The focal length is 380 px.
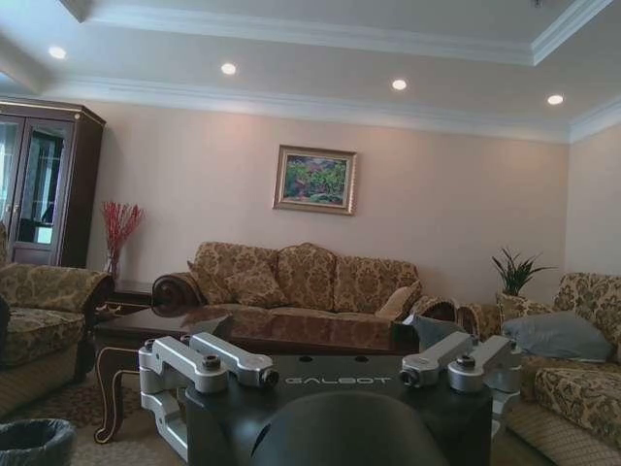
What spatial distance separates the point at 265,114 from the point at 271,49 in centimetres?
90.5

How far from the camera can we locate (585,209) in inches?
141.84

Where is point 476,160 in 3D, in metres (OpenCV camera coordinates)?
(1.754, -0.769, 3.881)

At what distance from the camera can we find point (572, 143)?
387.3 cm

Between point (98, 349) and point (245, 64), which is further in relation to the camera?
point (245, 64)

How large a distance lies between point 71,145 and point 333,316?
9.150 ft

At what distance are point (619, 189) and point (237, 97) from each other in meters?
3.609

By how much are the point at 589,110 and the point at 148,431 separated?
4.422 metres

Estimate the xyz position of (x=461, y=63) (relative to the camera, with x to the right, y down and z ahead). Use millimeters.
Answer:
(1232, -1364, 2989)

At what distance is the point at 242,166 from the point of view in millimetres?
3837

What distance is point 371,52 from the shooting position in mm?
2959

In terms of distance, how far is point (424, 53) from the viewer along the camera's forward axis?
289.7cm

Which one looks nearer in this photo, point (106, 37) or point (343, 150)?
point (106, 37)

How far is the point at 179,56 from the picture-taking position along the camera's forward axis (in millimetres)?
3288

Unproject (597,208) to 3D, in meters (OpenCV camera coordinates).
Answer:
(2.685, -0.252, 3.468)

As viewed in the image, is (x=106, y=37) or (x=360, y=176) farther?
(x=360, y=176)

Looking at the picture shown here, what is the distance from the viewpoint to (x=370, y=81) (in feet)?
11.228

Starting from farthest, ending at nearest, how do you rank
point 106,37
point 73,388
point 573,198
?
point 573,198 → point 106,37 → point 73,388

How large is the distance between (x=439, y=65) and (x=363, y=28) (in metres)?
0.696

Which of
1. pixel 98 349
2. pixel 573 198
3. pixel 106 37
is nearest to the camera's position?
pixel 98 349

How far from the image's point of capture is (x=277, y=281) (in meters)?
3.439

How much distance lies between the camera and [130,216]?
3.707 m

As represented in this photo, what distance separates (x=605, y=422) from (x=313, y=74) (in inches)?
122.12
